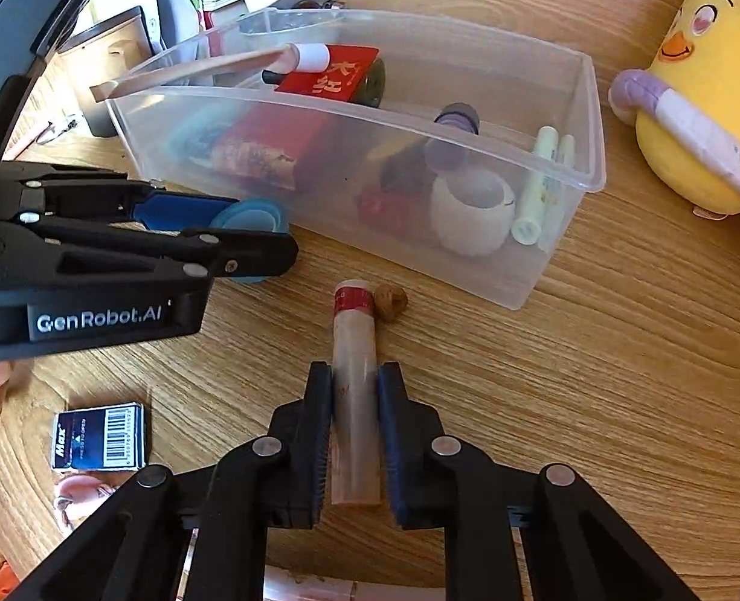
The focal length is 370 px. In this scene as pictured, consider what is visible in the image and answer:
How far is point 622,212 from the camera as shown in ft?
0.611

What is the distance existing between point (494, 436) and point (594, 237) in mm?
123

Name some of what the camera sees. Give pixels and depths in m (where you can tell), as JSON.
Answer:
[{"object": "yellow plush chick", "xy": [720, 111]}, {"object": "small tube", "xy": [355, 364], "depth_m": 0.122}]

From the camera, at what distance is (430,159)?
11.0 cm

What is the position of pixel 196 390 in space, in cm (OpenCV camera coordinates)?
(-6.8, 3.6, 13.3)

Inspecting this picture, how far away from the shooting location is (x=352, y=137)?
0.384 ft

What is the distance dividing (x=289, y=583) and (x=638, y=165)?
12.57 inches

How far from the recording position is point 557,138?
20.5cm

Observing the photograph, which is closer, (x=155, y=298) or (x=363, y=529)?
(x=155, y=298)

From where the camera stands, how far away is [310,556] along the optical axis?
0.322ft

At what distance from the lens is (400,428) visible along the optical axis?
8.7 centimetres

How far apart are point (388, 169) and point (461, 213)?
0.029m

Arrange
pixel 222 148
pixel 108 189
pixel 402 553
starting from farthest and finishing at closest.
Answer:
1. pixel 222 148
2. pixel 108 189
3. pixel 402 553

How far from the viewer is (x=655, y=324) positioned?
0.141 metres

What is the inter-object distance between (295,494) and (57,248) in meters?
0.079

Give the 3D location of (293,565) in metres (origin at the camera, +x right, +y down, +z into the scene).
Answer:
(-0.023, 0.086, 0.096)

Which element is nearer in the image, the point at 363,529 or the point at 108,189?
the point at 363,529

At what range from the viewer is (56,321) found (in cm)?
6.0
